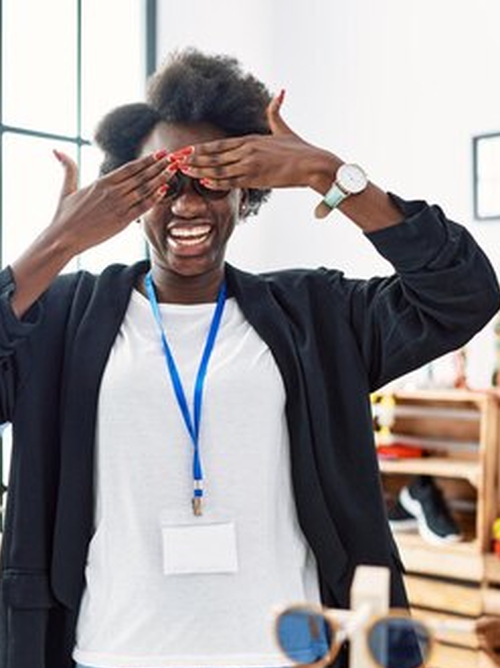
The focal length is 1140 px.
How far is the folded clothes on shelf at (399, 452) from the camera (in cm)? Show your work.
Endpoints: (377, 452), (426, 449)
Actual span ≈ 15.2 cm
Span in pixels = √((426 - 377)² + (452 - 449)²) = 49 px
Depth = focal length × actual span / span in pixels = 1140 × 15.2 / 49 = 353.6 cm
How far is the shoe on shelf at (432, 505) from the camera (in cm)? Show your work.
Endpoints: (394, 519), (456, 519)
Actual span ≈ 18.4 cm
Span in pixels = 456 - 394 = 62 px
Depth = focal length × actual span / span in pixels = 1140 × 18.4 / 62 = 338.3 cm
